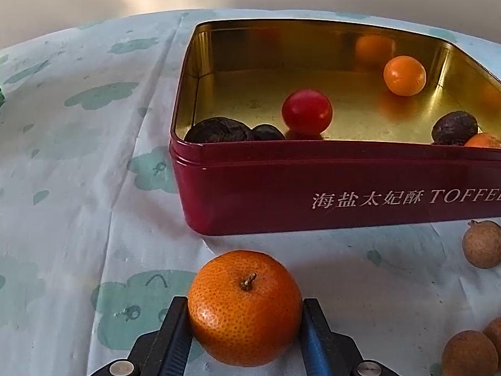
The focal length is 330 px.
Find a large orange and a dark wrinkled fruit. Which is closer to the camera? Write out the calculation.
Large orange: pixel (243, 298), depth ≈ 10.0 cm
Dark wrinkled fruit: pixel (454, 127), depth ≈ 17.5 cm
Depths: 10.0 < 17.5
Closer: large orange
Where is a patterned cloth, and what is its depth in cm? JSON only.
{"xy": [53, 247], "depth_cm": 15.1}
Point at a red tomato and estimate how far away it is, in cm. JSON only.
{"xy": [306, 112], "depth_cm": 18.8}
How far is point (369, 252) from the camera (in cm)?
14.7
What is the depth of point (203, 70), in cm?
25.6
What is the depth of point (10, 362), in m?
0.110
